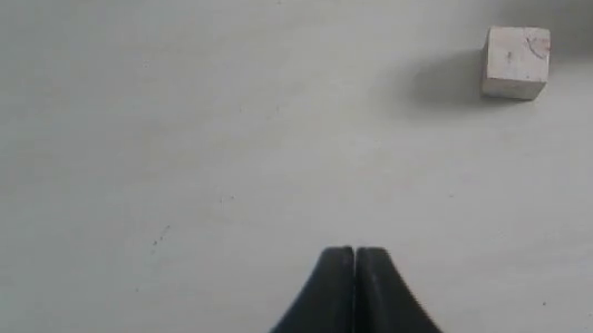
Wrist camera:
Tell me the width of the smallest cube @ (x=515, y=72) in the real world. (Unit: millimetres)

41 mm

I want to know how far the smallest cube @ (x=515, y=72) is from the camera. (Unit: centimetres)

36.9 cm

